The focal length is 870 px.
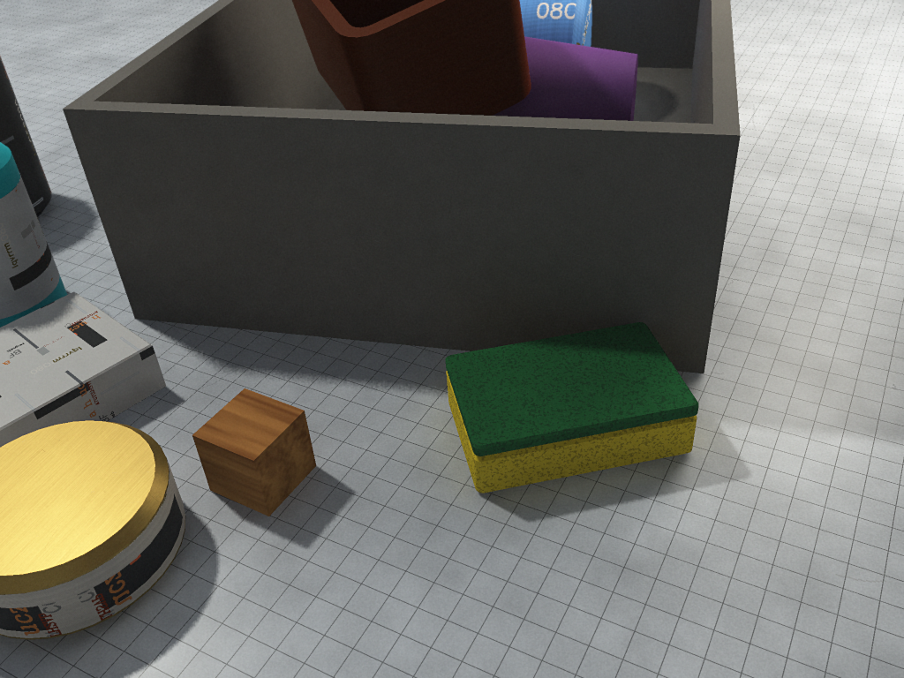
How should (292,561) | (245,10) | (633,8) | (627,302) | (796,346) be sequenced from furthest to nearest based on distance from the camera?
(633,8) > (245,10) > (796,346) > (627,302) > (292,561)

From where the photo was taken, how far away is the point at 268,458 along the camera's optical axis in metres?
0.343

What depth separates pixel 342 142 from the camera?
0.378 meters

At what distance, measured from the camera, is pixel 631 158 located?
1.156 ft

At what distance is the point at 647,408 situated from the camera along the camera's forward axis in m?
0.351

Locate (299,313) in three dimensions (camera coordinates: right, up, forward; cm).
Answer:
(-7.8, 1.3, 44.4)

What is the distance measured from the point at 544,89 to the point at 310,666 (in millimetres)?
361

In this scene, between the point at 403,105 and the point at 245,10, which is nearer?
the point at 403,105

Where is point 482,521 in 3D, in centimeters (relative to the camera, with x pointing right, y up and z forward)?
(1.2, -7.3, 34.5)

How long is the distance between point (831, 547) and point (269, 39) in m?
0.460

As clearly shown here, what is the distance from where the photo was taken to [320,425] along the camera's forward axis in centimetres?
39.6

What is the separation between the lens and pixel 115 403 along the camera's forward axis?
1.330 feet

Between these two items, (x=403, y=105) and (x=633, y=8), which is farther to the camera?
(x=633, y=8)

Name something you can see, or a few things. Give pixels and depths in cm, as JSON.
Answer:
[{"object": "sponge", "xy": [568, 406], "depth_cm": 35.5}]

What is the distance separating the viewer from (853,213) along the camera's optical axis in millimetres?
518

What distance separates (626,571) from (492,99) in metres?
0.276

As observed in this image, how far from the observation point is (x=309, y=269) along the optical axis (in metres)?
0.425

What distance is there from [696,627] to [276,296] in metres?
0.254
